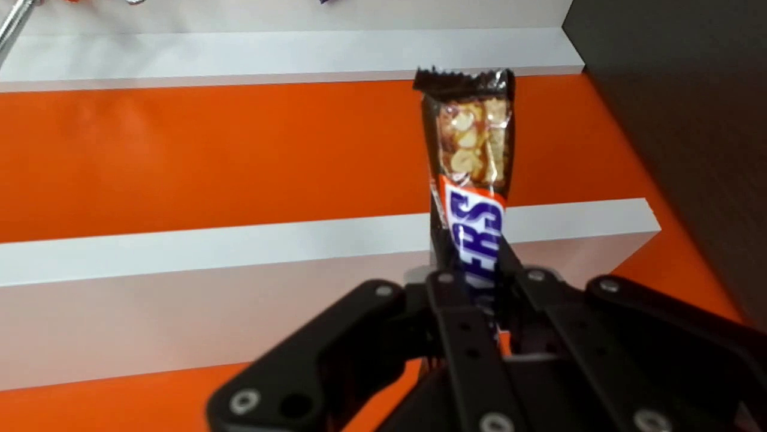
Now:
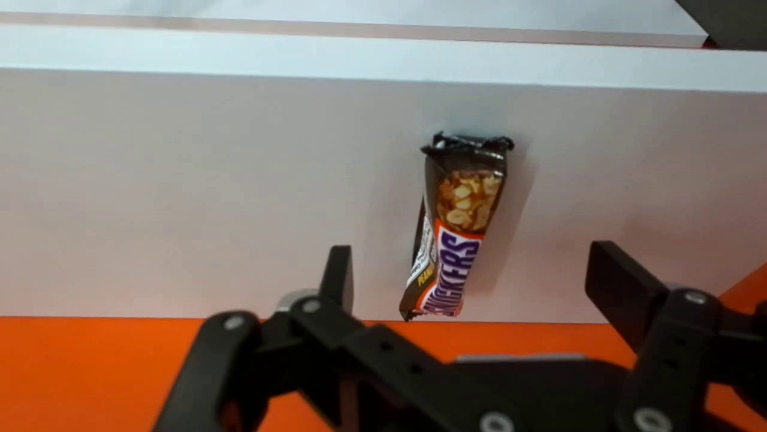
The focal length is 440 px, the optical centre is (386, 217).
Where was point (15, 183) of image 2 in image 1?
[52, 324]
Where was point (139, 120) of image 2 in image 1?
[144, 290]
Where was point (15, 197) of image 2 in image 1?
[51, 330]
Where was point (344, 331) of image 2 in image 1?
on the gripper
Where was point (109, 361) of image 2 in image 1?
[121, 413]
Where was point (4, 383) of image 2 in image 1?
out of view
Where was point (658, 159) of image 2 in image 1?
hidden
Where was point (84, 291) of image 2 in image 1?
[96, 368]
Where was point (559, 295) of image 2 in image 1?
hidden
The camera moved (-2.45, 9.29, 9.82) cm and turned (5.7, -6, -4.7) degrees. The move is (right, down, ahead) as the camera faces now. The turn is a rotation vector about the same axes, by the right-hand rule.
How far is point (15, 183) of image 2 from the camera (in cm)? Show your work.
In image 1: (52, 324)
Lens distortion: small
Corrected for the turn = (52, 324) rotated by (-5.7, 6, 4.7) degrees = (104, 337)
Shift in y = 337 - 183 = 154 px
Pixels from centre = 337 - 217 = 120 px
Depth = (focal length * move down - pixels from centre * move ahead) / shift = (440 * 9.29 - 120 * 9.82) / 154 = (4087.6 - 1178.4) / 154 = 2909.2 / 154 = 18.9 cm
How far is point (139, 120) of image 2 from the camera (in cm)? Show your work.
In image 1: (144, 290)
Lens distortion: small
Corrected for the turn = (144, 290) rotated by (-5.7, 6, 4.7) degrees = (190, 313)
Shift in y = 313 - 120 = 193 px
Pixels from centre = 313 - 217 = 96 px
Depth = (focal length * move down - pixels from centre * move ahead) / shift = (440 * 9.29 - 96 * 9.82) / 193 = (4087.6 - 942.72) / 193 = 3144.88 / 193 = 16.3 cm
